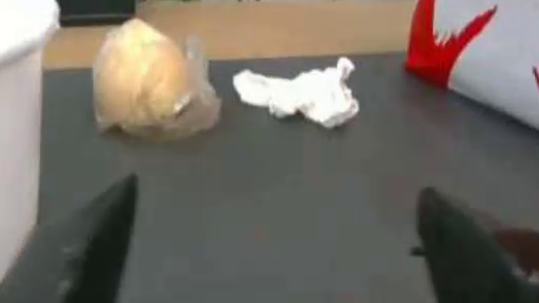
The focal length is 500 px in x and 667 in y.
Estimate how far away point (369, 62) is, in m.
0.553
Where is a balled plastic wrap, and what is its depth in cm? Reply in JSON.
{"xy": [149, 87], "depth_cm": 37.4}
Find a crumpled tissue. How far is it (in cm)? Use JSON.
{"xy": [300, 93], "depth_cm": 41.9}
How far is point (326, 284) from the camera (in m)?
0.262
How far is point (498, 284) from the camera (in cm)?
9.9
